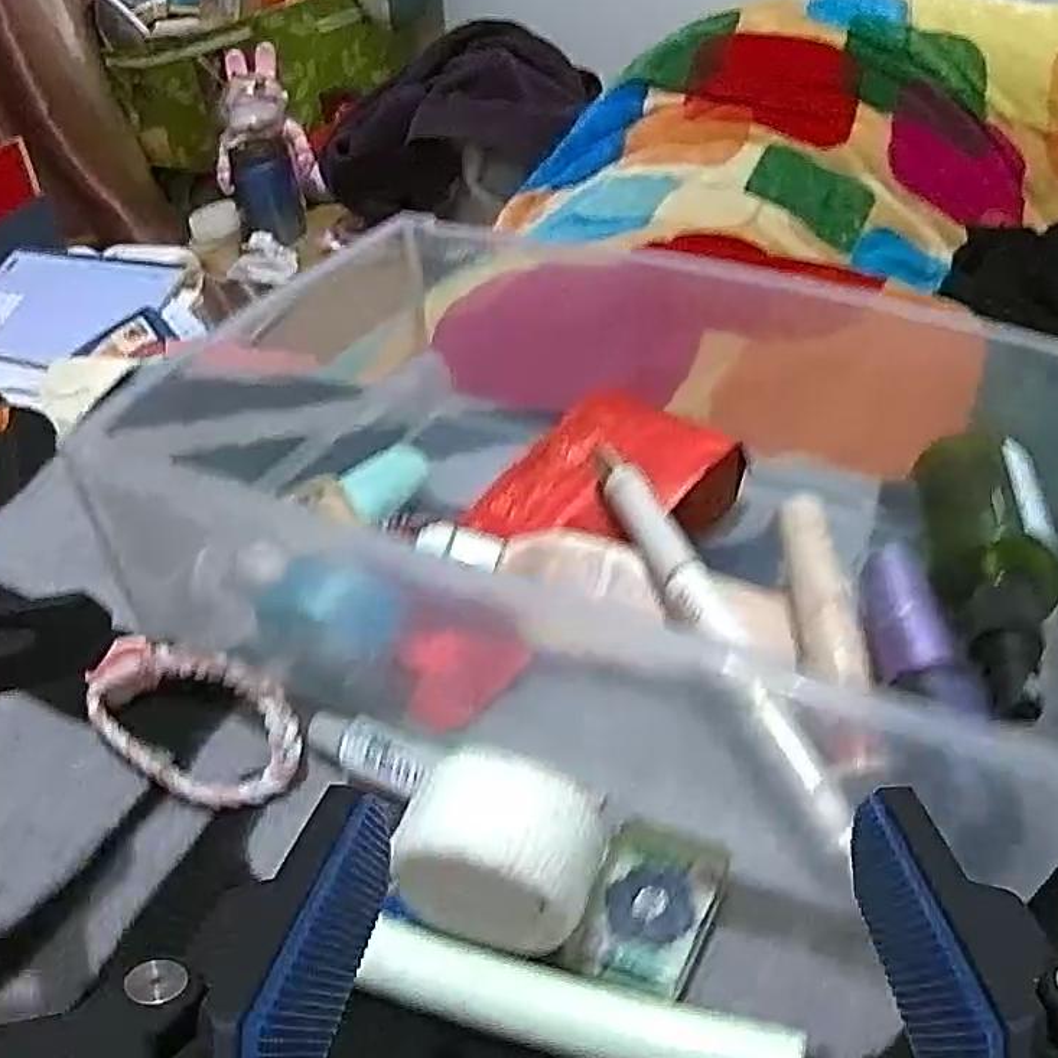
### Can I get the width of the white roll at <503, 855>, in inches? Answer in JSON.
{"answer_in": 1.5}

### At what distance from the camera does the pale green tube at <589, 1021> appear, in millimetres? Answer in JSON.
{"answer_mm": 155}

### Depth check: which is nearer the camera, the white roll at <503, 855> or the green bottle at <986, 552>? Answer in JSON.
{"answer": "white roll"}

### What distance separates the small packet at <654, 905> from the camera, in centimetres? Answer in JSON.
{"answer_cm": 17.6}

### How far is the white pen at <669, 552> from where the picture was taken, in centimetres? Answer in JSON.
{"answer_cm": 23.2}

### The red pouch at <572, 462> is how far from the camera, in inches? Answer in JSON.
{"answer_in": 10.7}

